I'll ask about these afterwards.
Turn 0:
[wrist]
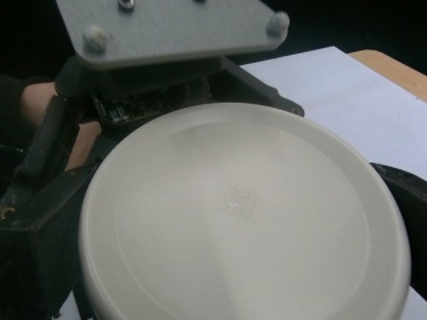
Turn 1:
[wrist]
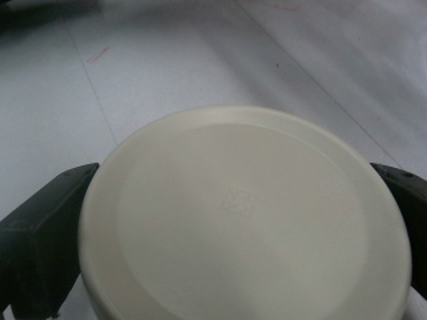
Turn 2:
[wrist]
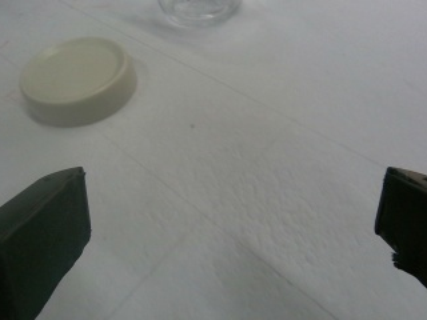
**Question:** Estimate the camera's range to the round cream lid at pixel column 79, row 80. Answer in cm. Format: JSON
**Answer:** {"answer_cm": 20.6}

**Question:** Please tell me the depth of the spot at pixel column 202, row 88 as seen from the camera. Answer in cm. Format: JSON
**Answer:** {"answer_cm": 22.5}

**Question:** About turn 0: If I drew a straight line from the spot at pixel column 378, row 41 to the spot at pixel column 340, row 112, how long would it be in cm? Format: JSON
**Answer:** {"answer_cm": 70.6}

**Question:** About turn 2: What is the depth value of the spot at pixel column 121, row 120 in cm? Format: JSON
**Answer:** {"answer_cm": 20.8}

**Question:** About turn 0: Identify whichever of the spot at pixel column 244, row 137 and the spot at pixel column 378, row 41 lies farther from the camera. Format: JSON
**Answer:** {"answer": "spot at pixel column 378, row 41"}

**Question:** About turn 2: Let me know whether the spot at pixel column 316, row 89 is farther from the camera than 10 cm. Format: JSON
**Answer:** {"answer": true}

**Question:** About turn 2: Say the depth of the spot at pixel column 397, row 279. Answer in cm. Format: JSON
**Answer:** {"answer_cm": 14.3}

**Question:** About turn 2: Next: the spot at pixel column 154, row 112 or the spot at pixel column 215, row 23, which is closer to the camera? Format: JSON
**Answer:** {"answer": "spot at pixel column 154, row 112"}

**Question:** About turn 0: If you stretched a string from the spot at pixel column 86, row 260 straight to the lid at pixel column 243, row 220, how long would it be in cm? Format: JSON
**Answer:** {"answer_cm": 3.6}

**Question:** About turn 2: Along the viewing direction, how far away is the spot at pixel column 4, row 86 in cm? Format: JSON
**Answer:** {"answer_cm": 23.4}

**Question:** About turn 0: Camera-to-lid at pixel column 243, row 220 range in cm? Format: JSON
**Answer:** {"answer_cm": 6.9}

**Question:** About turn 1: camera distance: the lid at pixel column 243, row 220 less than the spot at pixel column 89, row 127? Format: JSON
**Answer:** {"answer": true}

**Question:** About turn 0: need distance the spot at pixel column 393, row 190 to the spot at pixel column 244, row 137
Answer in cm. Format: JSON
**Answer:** {"answer_cm": 4.1}

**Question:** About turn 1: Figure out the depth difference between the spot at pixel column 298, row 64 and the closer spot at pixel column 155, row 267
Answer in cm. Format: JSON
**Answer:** {"answer_cm": 7.7}

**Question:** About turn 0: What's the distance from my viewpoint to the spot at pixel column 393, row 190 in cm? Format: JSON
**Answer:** {"answer_cm": 7.7}

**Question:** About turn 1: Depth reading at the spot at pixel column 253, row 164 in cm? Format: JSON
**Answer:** {"answer_cm": 7.8}

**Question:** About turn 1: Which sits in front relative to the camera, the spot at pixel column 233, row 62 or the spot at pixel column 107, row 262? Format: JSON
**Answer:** {"answer": "spot at pixel column 107, row 262"}

